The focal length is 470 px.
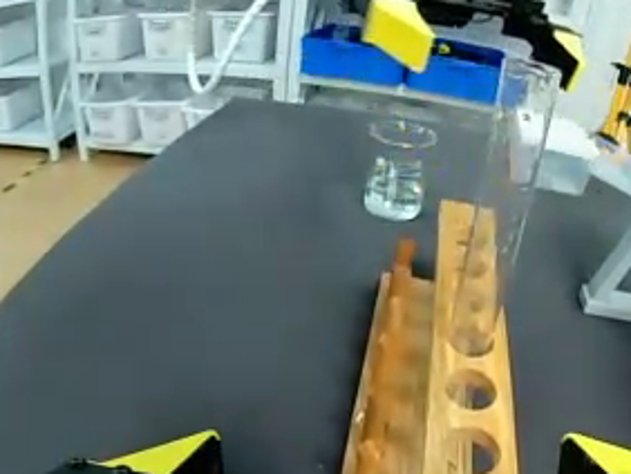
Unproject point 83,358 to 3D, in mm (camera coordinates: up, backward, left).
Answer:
(-79, -290, 162)

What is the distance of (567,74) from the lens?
0.746 feet

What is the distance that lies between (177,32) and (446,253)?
2016 millimetres

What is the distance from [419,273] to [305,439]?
0.186m

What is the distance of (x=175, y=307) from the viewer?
0.339 m

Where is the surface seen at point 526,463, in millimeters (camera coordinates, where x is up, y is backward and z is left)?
(-131, -229, -118)

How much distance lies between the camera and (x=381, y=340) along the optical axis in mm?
298

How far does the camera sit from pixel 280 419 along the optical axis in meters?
0.259

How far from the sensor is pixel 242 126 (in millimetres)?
668

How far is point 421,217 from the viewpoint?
1.528ft

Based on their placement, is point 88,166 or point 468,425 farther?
point 88,166

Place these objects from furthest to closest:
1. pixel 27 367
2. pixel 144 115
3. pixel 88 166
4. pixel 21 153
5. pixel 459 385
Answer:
1. pixel 21 153
2. pixel 88 166
3. pixel 144 115
4. pixel 27 367
5. pixel 459 385

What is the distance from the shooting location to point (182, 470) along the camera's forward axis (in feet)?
0.285

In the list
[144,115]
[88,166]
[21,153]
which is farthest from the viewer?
[21,153]

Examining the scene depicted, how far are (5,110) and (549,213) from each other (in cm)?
299.3

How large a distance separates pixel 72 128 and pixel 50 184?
503 mm

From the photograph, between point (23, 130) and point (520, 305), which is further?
point (23, 130)

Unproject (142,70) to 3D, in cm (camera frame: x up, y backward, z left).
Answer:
(78.0, -202.3, 83.2)

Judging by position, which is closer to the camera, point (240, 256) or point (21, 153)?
point (240, 256)

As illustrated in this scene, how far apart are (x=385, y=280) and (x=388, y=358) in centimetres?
8.5

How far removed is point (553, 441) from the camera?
0.240 metres

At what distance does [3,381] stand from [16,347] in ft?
0.105

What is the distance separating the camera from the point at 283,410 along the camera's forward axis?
0.873 ft
